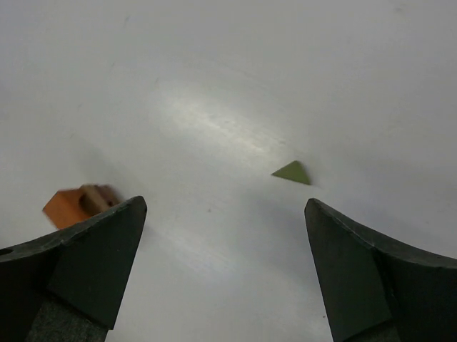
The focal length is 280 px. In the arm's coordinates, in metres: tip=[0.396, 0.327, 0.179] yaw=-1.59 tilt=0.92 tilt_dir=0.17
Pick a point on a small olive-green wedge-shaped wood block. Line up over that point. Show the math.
Small olive-green wedge-shaped wood block: at (294, 171)
Where the gripper would land: (265, 189)
Offset right in the picture ~ 0.030 m
Offset up in the picture ~ 0.021 m
Picture right, in the arm's axes = (cos(yaw), sin(yaw)) = (cos(-1.59), sin(-1.59)) = (-0.019, -1.000)
Picture up, in the arm's axes = (-sin(yaw), cos(yaw)) = (1.000, -0.019)
Move = offset right * picture right + offset up * picture up = 0.030 * (-0.019, -1.000) + 0.021 * (1.000, -0.019) = (0.020, -0.030) m
New position = tip + move = (0.396, 0.327) + (0.020, -0.030) = (0.416, 0.297) m
Distance to move = sqrt(0.020**2 + (-0.030)**2) = 0.036 m
Lined up already (within 0.02 m)? 0.036 >= 0.02, so no
